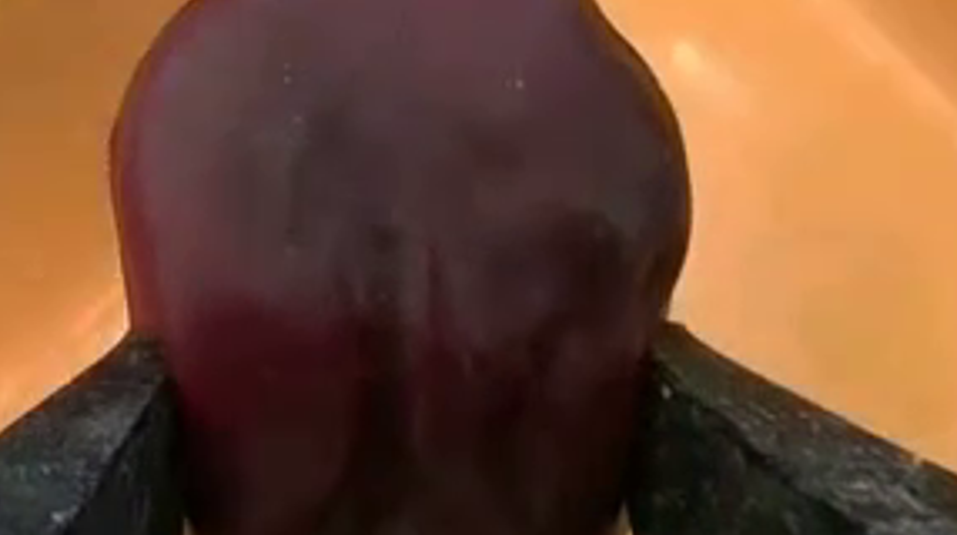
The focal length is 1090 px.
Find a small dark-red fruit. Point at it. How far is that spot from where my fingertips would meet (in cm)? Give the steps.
Where the fingertips would meet: at (421, 384), depth ≈ 11.0 cm
Small dark-red fruit: at (396, 299), depth ≈ 8.4 cm
Ahead = object depth - fingertip depth = 8.4 - 11.0 = -2.6 cm
Right of the fingertips ≈ -0.4 cm
Down from the fingertips ≈ -1.1 cm
Total distance = √(ahead² + right² + down²) = √((-2.6)² + (-0.4)² + (-1.1)²) = 2.9 cm
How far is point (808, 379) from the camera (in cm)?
16.7
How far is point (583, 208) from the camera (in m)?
0.086
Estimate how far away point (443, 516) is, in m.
0.091
